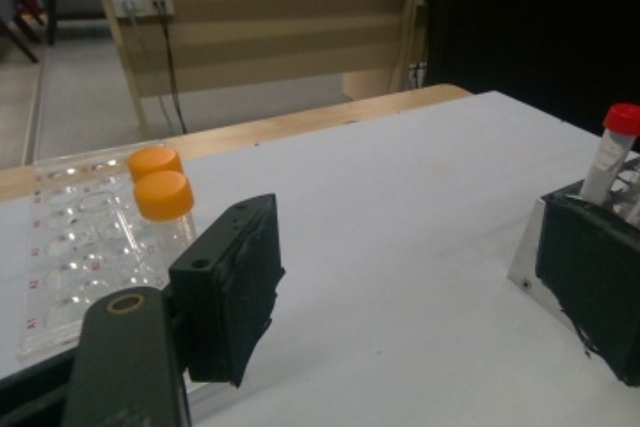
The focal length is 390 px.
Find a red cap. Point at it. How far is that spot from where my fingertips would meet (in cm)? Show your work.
Where the fingertips would meet: at (403, 220), depth ~ 11.2 cm
Red cap: at (628, 118), depth ~ 21.5 cm
Forward = object depth - fingertip depth = 21.5 - 11.2 = 10.3 cm
Right of the fingertips ~ 13.5 cm
Down from the fingertips ~ -5.5 cm
Straight-line distance = sqrt(forward**2 + right**2 + down**2) = sqrt(10.3**2 + 13.5**2 + (-5.5)**2) = 17.8 cm
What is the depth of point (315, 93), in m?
2.402
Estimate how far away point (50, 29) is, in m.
2.933
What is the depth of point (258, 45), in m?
1.470
